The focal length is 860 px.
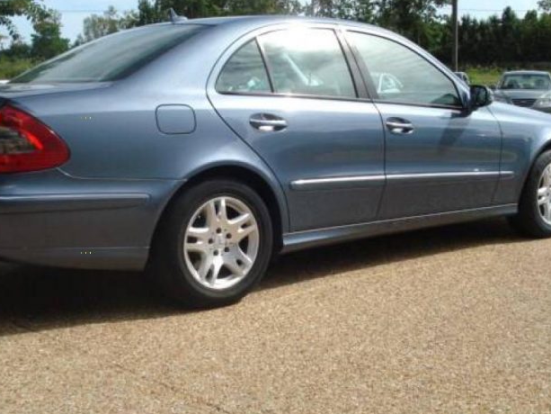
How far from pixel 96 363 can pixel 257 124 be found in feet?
5.13

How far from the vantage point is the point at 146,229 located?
13.4ft

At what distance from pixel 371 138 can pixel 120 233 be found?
1728 mm

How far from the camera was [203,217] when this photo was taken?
4338mm

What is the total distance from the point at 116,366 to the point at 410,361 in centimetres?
123

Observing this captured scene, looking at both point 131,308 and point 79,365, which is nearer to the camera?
point 79,365

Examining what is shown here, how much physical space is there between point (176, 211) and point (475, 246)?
8.91 feet

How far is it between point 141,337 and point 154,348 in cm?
17

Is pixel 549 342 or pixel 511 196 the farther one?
pixel 511 196

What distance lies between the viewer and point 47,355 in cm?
364

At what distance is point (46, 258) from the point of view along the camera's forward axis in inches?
153

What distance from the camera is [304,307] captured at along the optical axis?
4445 millimetres

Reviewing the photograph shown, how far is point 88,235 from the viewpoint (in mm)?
3945

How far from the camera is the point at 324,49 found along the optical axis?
5.06 m

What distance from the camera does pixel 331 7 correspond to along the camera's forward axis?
46.7 meters

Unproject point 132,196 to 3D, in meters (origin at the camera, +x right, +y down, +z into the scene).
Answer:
(-0.67, -0.05, 4.02)

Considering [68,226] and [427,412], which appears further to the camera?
[68,226]

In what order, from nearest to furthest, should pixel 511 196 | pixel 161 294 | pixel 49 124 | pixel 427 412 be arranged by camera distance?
1. pixel 427 412
2. pixel 49 124
3. pixel 161 294
4. pixel 511 196

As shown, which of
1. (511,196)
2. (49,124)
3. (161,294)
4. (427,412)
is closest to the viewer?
(427,412)

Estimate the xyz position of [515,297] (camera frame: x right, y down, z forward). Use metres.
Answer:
(1.30, 0.49, 4.68)

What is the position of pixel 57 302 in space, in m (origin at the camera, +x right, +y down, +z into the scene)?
(-1.14, 0.50, 4.47)

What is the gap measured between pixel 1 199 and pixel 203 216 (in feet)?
3.40

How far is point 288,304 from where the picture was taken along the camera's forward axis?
451 centimetres
